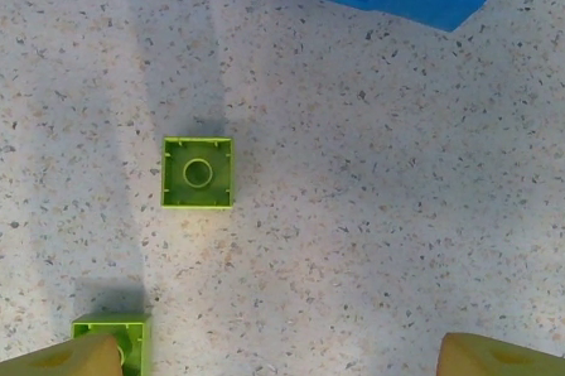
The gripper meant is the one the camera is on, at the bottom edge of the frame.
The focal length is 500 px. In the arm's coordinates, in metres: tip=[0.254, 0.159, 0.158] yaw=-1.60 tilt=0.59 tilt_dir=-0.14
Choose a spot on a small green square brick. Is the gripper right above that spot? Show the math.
Small green square brick: at (198, 173)
Spot straight below the gripper: (256, 286)
Offset right in the picture ~ -0.027 m
Offset up in the picture ~ 0.053 m
Picture right, in the arm's axes = (cos(yaw), sin(yaw)) = (cos(-1.60), sin(-1.60)) = (-0.029, -1.000)
Picture up, in the arm's axes = (-sin(yaw), cos(yaw)) = (1.000, -0.029)
Move = offset right * picture right + offset up * picture up = -0.027 * (-0.029, -1.000) + 0.053 * (1.000, -0.029) = (0.054, 0.025) m
Goal = tip + move = (0.254, 0.159) + (0.054, 0.025) = (0.308, 0.184) m
Distance to move = sqrt(0.054**2 + 0.025**2) = 0.060 m
Lined up (within 0.02 m)? 0.060 >= 0.02, so no
